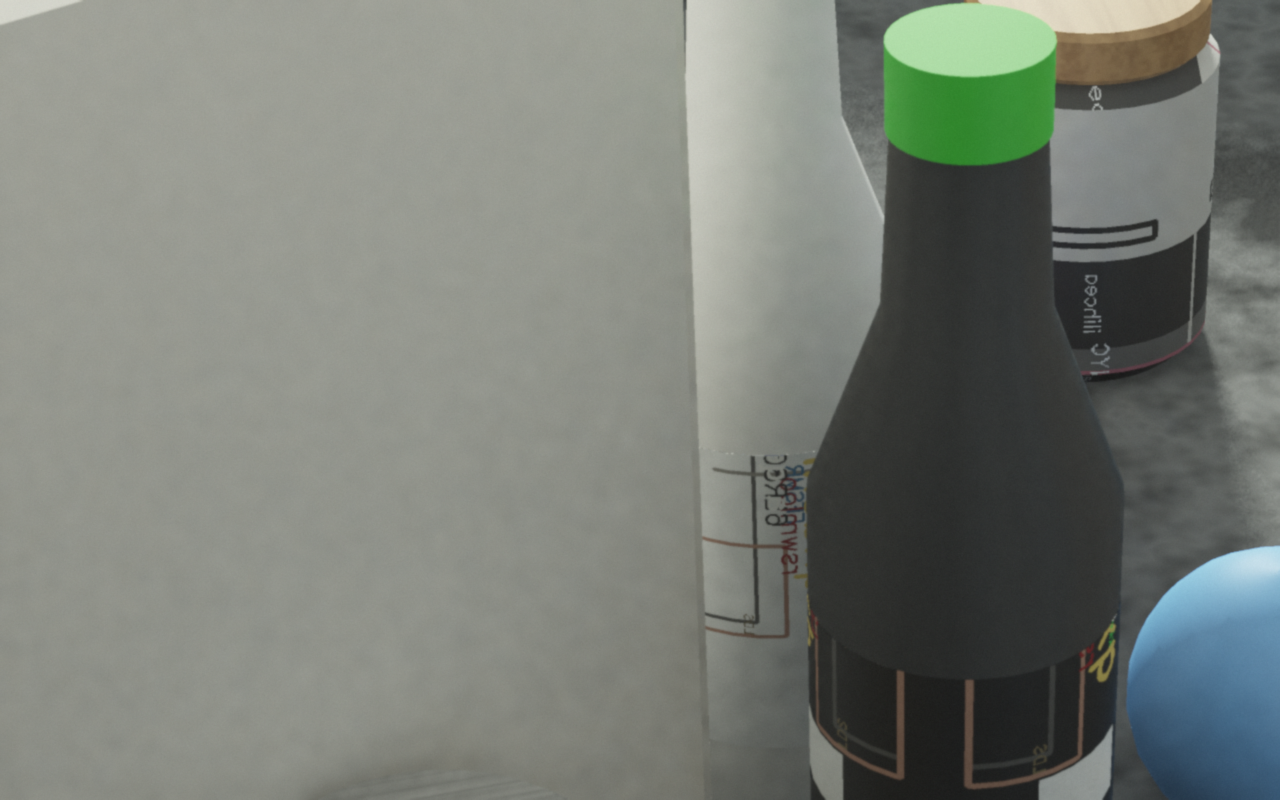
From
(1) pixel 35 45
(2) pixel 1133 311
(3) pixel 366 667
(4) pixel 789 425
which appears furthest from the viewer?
(2) pixel 1133 311

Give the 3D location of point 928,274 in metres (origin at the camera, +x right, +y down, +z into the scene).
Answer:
(0.051, -0.022, 0.593)

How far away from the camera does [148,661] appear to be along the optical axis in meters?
0.574

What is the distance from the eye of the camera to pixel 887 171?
59.5 cm

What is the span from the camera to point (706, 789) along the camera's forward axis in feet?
2.211

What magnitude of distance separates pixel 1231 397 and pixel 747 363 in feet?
0.924

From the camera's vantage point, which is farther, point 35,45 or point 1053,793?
point 1053,793

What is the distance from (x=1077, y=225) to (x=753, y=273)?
0.246 metres

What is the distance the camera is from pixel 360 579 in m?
0.594

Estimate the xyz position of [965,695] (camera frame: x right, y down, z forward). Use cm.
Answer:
(6.0, 5.5, 61.9)

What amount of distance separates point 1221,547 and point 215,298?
0.381m

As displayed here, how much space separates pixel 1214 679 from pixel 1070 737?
0.315 ft

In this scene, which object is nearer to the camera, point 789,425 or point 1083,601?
point 1083,601

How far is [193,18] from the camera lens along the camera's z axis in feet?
1.725

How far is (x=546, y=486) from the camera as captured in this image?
61.1cm

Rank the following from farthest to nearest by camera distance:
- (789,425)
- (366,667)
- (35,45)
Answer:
(789,425), (366,667), (35,45)

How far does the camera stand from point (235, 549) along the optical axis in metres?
0.575

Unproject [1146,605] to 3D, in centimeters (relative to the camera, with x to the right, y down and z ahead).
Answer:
(12.7, 5.1, 83.6)

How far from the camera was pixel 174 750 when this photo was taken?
0.585 metres

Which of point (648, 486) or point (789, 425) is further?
point (789, 425)

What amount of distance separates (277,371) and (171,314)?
2.5cm

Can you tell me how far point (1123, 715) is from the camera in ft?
2.615

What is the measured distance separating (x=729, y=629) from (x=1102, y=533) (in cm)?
11.9
